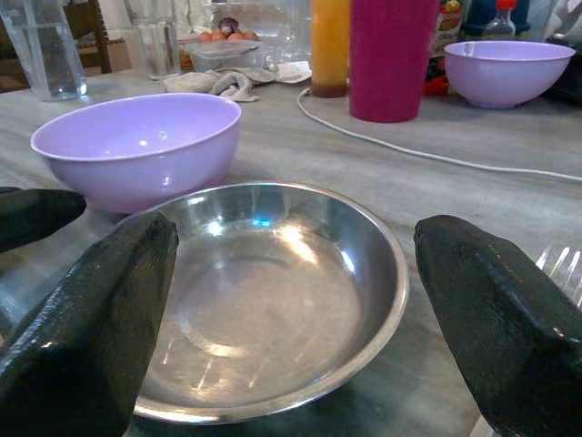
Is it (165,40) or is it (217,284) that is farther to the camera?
(165,40)

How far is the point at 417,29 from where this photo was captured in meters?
0.38

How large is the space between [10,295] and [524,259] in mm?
248

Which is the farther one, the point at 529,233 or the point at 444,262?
the point at 529,233

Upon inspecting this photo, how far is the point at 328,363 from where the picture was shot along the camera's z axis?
15.0 centimetres

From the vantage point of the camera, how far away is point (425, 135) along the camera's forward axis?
39.1cm

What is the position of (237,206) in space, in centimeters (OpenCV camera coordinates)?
(-3.5, -0.4, 23.8)

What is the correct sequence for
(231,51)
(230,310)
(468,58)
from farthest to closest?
(231,51), (468,58), (230,310)

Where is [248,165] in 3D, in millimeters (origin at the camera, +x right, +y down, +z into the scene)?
(-40, -44, 343)

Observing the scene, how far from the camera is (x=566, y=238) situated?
0.23m

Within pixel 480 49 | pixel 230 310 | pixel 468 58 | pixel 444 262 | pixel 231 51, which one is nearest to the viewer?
pixel 444 262

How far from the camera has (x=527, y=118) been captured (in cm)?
41.9

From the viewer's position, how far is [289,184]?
0.23m

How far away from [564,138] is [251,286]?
356mm

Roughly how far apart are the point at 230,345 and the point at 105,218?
153 millimetres

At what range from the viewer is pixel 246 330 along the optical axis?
0.18 m

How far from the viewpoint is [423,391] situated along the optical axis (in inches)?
5.71

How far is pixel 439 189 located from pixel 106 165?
0.24 metres

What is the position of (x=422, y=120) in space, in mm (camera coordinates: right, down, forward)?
(155, -108, 431)

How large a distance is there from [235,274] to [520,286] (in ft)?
0.54

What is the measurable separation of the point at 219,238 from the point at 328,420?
12.6 centimetres

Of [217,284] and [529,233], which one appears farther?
[529,233]

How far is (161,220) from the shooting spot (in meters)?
0.09
